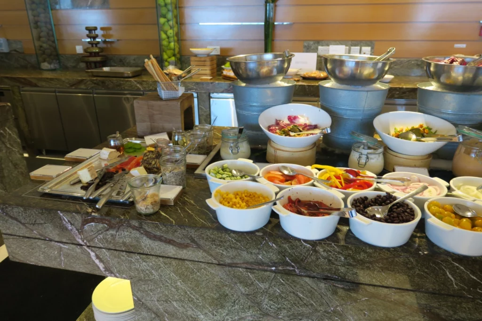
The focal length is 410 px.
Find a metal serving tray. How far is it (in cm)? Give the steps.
Position in the image: (76, 189)
Endpoints: (41, 192), (145, 145)
Span in pixels = sqrt((145 - 41)**2 + (192 - 145)**2) = 114 px
Physical span ~ 37.4 cm
Distance from the camera = focal length * physical span / span in pixels = 410 * 37.4 / 114 = 134.5 cm
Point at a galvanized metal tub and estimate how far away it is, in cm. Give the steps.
Position in the image: (350, 110)
Endpoints: (323, 142), (378, 82)
Span in pixels = sqrt((378 - 323)**2 + (142 - 82)**2) = 81 px
Physical span ~ 31.1 cm
Distance from the camera = focal length * physical span / span in pixels = 410 * 31.1 / 81 = 157.4 cm
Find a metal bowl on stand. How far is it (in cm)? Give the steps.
Position in the image: (355, 68)
Endpoints: (325, 67), (387, 71)
Span in pixels = sqrt((387 - 325)**2 + (71 - 67)**2) = 62 px
Physical span ~ 22.9 cm
Distance from the camera = focal length * physical span / span in pixels = 410 * 22.9 / 62 = 151.4 cm
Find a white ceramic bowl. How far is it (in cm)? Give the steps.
Position in the image: (410, 121)
Endpoints: (375, 127), (456, 133)
Span in pixels = sqrt((456 - 375)**2 + (133 - 127)**2) = 81 px
Physical span ~ 29.7 cm
Distance from the camera = focal length * physical span / span in pixels = 410 * 29.7 / 81 = 150.3 cm
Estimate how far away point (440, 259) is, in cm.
107.2
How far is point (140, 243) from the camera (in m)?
1.237
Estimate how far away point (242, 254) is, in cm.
118.6
